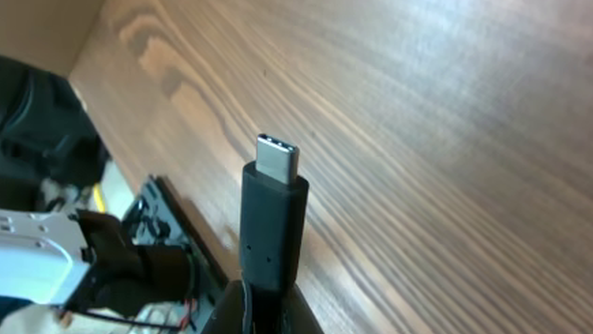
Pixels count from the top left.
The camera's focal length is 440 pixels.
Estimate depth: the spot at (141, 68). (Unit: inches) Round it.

Approximately 26 inches.

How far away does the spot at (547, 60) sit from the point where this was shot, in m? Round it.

0.33 metres, roughly.

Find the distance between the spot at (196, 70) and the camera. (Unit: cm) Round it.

58 centimetres, roughly.

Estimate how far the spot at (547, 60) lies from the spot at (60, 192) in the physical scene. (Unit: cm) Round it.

About 293 centimetres.

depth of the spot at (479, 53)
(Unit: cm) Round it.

It's 36 centimetres away.

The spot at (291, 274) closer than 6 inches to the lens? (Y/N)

Y

